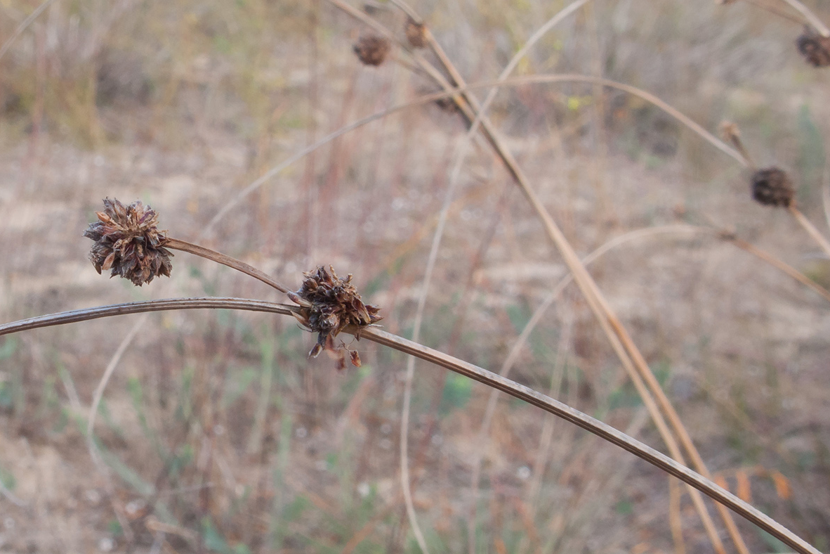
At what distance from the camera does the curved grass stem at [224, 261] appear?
0.10 m.
